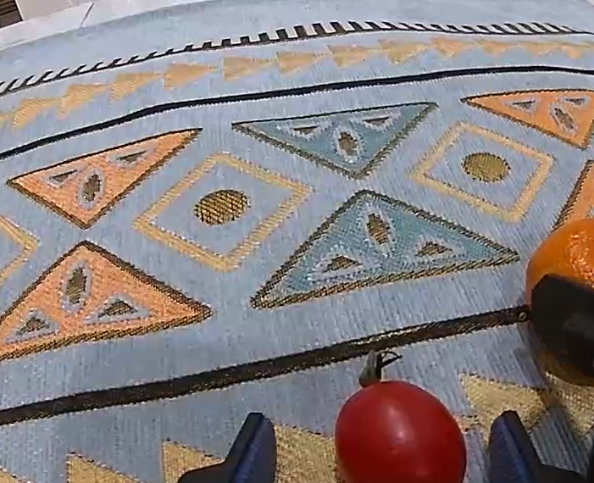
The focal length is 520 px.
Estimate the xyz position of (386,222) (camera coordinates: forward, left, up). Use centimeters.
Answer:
(17.1, -2.9, 0.6)

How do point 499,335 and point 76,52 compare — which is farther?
point 76,52

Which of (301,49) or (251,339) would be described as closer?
(251,339)

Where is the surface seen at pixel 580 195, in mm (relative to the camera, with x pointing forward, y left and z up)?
(179, -107, 20)

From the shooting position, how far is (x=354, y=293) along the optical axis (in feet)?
0.499

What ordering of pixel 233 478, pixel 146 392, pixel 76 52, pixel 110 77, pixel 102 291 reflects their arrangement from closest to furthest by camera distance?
pixel 233 478 → pixel 146 392 → pixel 102 291 → pixel 110 77 → pixel 76 52

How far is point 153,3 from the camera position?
0.372 meters

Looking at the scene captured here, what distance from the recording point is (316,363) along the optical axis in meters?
0.137

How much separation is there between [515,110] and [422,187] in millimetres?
72

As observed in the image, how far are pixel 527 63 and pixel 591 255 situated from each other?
0.160m

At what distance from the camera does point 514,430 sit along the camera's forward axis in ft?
0.319

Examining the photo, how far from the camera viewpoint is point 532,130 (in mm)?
204

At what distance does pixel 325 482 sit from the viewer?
114 mm

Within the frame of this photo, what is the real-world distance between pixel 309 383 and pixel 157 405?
4.1 cm

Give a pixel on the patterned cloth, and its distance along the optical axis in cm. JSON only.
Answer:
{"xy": [210, 229], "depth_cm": 17.2}

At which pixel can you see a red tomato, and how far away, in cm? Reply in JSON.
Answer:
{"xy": [401, 451], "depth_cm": 9.7}

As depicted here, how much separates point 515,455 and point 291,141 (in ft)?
0.477

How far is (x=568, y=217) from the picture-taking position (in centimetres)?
17.1

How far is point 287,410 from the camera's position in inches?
5.03
